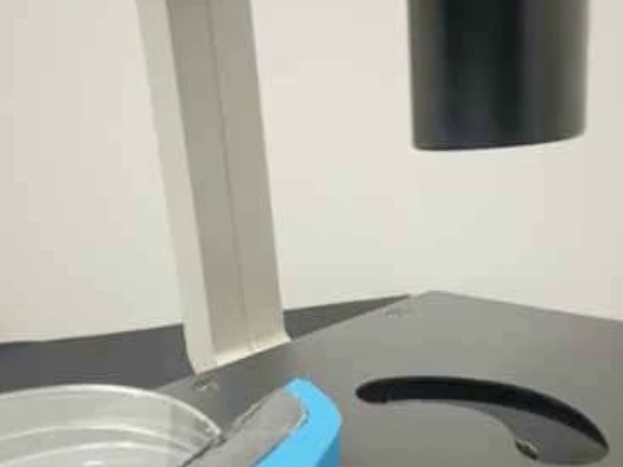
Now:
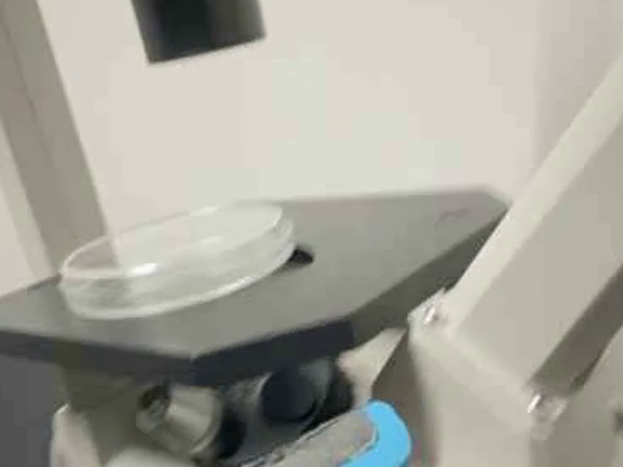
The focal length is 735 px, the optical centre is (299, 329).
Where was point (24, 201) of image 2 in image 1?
[195, 262]
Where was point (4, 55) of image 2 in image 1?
[204, 91]
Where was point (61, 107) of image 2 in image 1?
[255, 157]
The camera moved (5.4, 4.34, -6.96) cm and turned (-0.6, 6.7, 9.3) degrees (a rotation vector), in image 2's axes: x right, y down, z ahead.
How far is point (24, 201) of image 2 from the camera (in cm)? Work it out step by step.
Match in image 1: (195, 262)
Lens distortion: small
Corrected for the turn = (195, 262) rotated by (0.6, -6.7, -9.3) degrees = (95, 278)
Disparity in y = 278 - 201 = 77 px
Pixels from centre = 278 - 329 = -51 px
Depth = (focal length * move down - pixels from centre * move ahead) / disparity = (735 * 4.34 - (-51) * (-6.96)) / 77 = (3189.9 - 354.96) / 77 = 2834.94 / 77 = 36.8 cm
